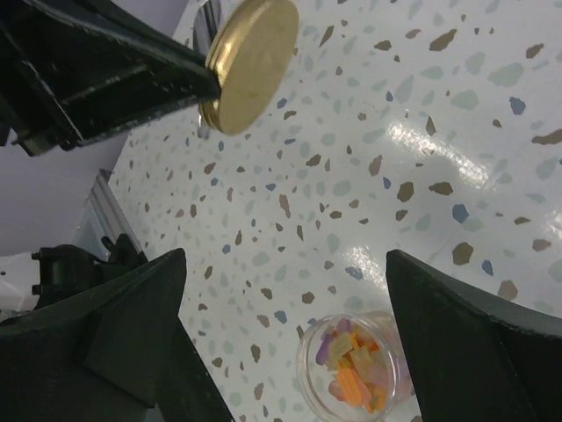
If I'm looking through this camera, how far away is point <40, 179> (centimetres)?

66.5 cm

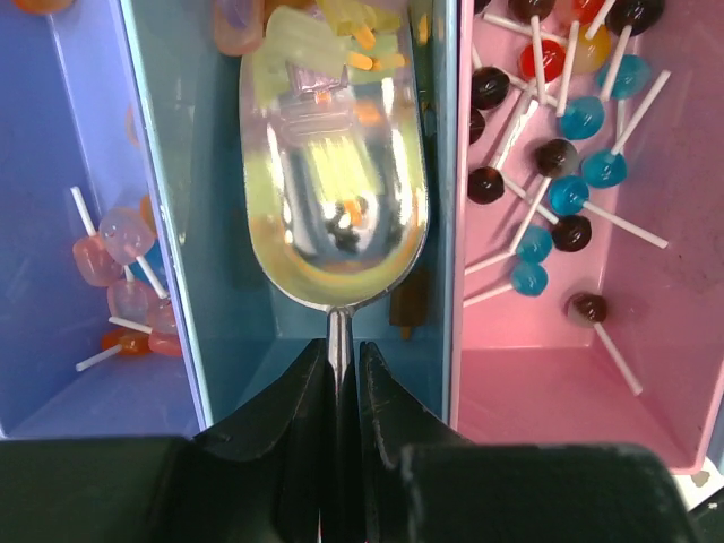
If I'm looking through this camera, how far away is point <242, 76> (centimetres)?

13.6 cm

